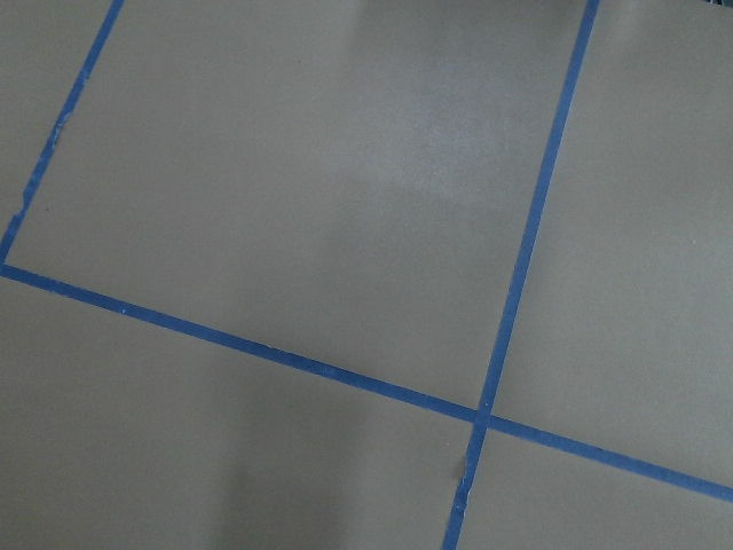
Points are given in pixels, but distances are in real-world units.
- Let me check the distance from the spot at <436, 307> to the spot at <605, 162>. A rough figure will do. Spell it out.
- nineteen centimetres
- Let me check the distance from the spot at <18, 40> to the spot at <467, 75>. A rough figure will do. Spell it out.
- thirty-nine centimetres
- Let me check the distance from the spot at <368, 146> to the spot at <372, 26>. A rough figure will do. Spell it out.
- eleven centimetres
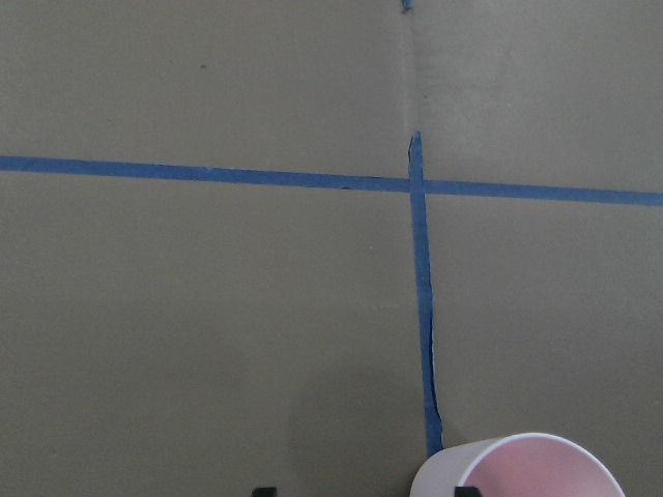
- Let me check the distance from the spot at <470, 416> to the spot at <195, 30>. A rough figure will do. Spell it out.
- thirty centimetres
- Let me check the distance from the spot at <50, 127> to the spot at <125, 221>. A rough figure will do. Spell it out.
- eight centimetres
- Let me check the distance from the spot at <271, 354> to the spot at <144, 55>. A rough figure will do. Spell it out.
- twenty-one centimetres
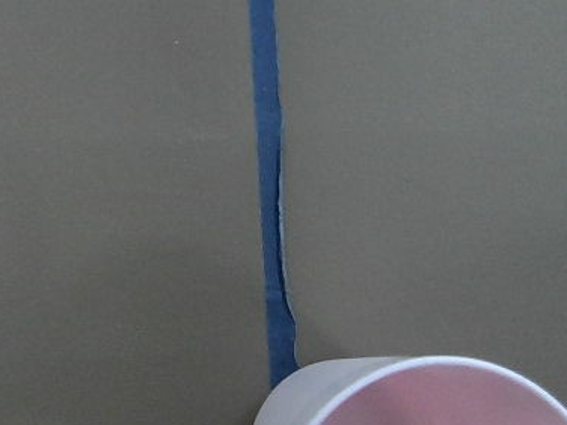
- Let me check the distance from the spot at <457, 61> to the spot at <543, 223>. A rough figure will do. Spell it out.
- seven centimetres
- Let me check the distance from the spot at <219, 228> to the spot at <413, 74>. A rough figure will do. Spell it out.
- nine centimetres
- Let me check the distance from the spot at <5, 24> to the spot at <74, 190>. A rough figure will do. Spell it out.
- seven centimetres
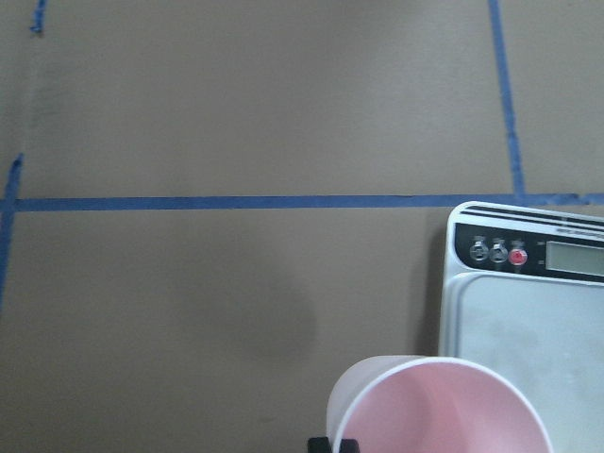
- Let me check the distance from the spot at <574, 427> to the spot at <531, 365>. A rough figure will do. Spell it out.
- five centimetres
- Let me check the distance from the spot at <570, 209> to the spot at <485, 160>. A rough figure will do. Spell it out.
- eight centimetres
- Let me check the distance from the spot at <556, 310> to the spot at <305, 234>. A rough figure will do. Spell it out.
- nineteen centimetres
